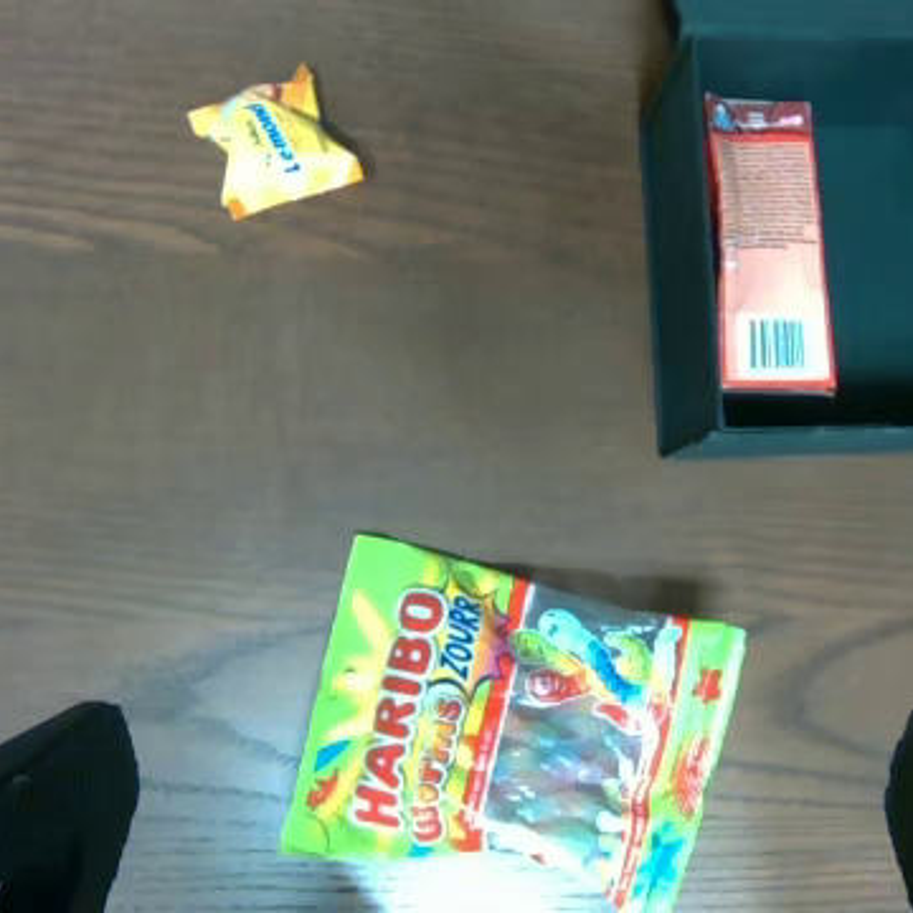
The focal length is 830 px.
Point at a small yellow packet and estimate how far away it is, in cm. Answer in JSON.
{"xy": [272, 140], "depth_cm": 38.1}
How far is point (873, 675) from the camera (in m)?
0.41
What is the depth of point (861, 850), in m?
0.40
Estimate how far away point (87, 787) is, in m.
0.09
